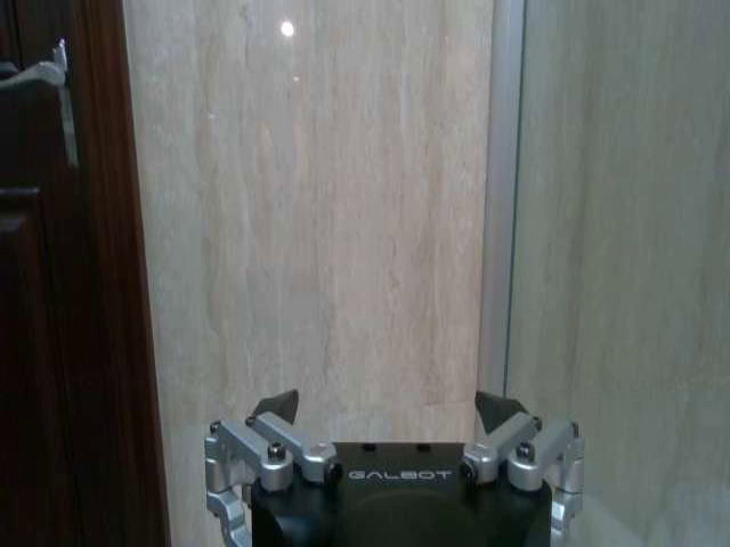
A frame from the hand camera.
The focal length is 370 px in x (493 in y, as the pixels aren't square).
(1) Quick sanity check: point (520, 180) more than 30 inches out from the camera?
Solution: No.
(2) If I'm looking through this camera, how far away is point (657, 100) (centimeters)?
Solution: Looks like 37 centimeters.
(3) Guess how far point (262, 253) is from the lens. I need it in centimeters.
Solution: The camera is 54 centimeters from point (262, 253).
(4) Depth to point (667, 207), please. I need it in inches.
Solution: I'd estimate 13 inches.
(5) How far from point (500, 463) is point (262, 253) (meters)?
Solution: Estimated: 0.46 meters.
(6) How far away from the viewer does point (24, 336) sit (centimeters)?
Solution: About 60 centimeters.
